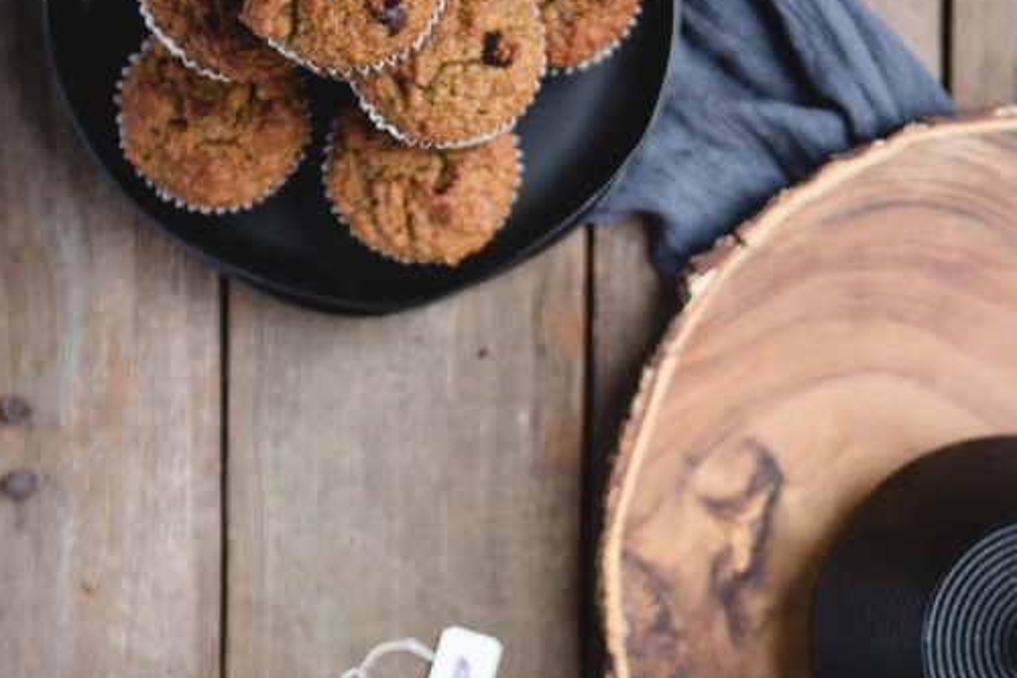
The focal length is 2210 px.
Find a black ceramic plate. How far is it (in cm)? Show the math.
Position in the image: (300, 212)
Opposite edges: (43, 11), (672, 47)
Size in the image = sqrt((672 - 43)^2 + (47 - 11)^2) = 630 px
Physical size ≈ 18.8 cm
Distance = focal length * physical size / size in the image = 2210 * 18.8 / 630 = 65.9 cm
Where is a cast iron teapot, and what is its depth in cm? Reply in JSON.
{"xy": [1009, 648], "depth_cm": 58.1}
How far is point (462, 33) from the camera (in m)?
0.615
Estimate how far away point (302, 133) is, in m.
0.646
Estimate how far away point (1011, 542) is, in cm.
59.4
